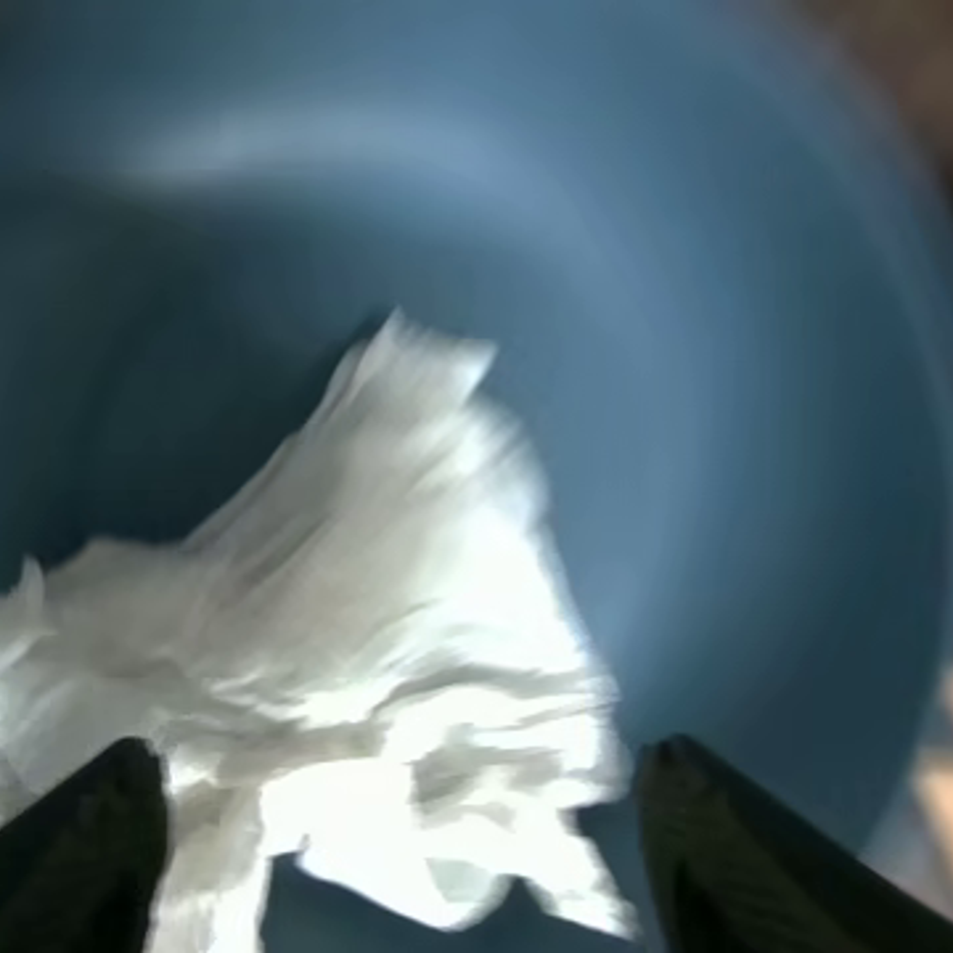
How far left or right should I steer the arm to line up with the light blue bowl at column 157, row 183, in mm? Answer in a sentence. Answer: The lateral shift required before the jaws line up with the light blue bowl at column 157, row 183 is 48mm left.
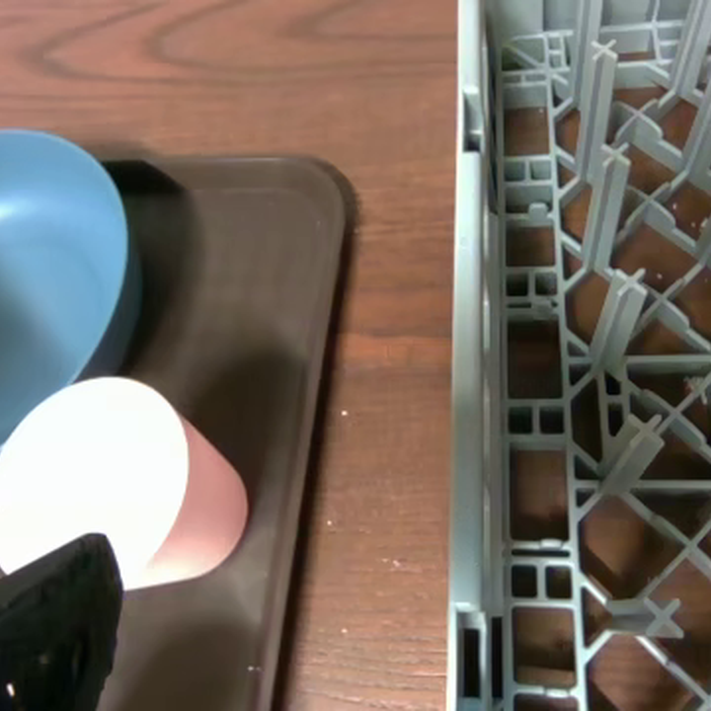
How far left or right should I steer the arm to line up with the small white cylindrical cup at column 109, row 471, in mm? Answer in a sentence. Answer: The lateral shift required before the jaws line up with the small white cylindrical cup at column 109, row 471 is 108mm left.
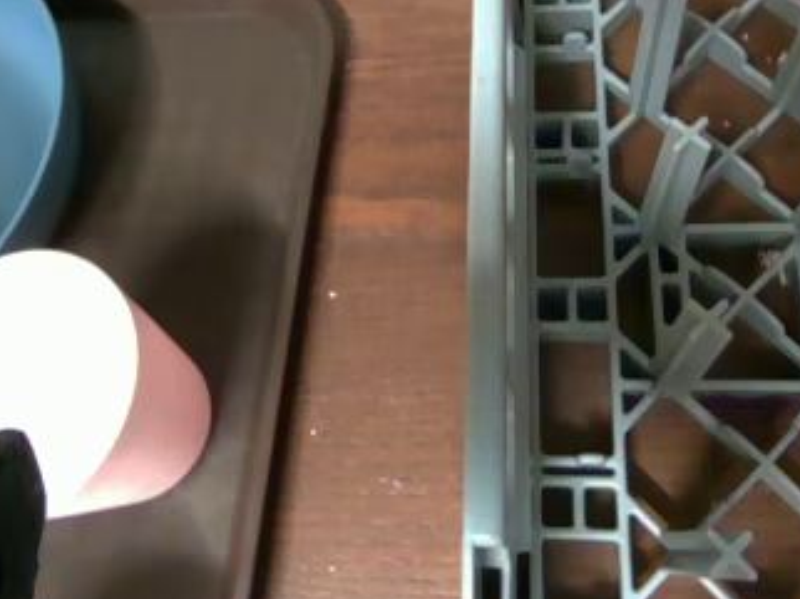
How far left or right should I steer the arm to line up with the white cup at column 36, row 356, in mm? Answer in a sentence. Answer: The lateral shift required before the jaws line up with the white cup at column 36, row 356 is 110mm left.
